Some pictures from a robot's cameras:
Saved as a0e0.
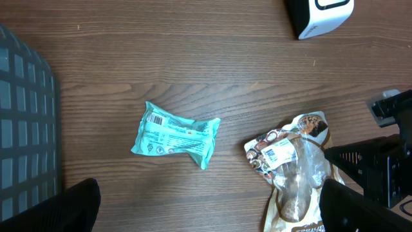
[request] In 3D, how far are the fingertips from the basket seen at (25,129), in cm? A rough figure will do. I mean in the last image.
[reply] 25 cm
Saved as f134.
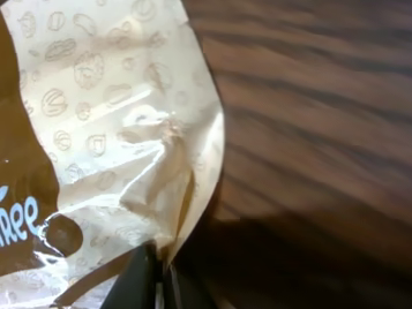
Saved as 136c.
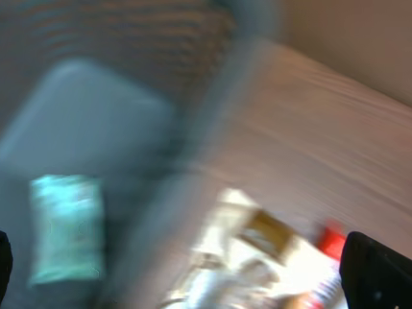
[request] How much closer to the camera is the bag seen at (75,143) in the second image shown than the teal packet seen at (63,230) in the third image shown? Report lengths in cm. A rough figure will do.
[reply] 32 cm
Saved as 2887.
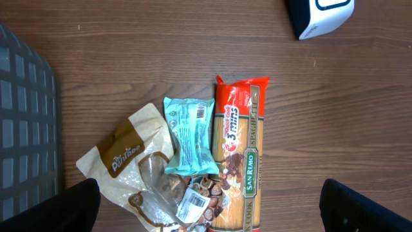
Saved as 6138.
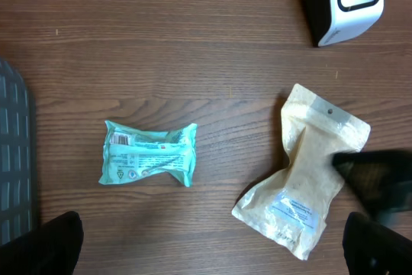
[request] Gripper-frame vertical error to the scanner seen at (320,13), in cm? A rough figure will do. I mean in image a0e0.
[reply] Up: 8 cm
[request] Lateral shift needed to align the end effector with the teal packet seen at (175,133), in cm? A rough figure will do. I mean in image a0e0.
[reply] Left: 5 cm
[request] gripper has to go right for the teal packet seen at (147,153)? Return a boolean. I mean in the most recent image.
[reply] False
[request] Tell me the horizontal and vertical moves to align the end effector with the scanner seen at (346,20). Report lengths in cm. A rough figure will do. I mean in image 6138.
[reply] Right: 19 cm, up: 7 cm
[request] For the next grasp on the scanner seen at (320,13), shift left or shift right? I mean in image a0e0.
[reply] Right
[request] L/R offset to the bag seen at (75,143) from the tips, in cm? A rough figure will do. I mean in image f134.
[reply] Left: 2 cm
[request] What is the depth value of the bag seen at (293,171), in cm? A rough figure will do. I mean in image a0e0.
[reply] 37 cm
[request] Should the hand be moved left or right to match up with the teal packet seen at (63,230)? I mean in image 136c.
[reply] Left
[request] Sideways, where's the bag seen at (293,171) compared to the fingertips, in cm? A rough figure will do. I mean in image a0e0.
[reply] Right: 15 cm
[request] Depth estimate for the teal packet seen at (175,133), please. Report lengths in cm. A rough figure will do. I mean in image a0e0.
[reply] 33 cm
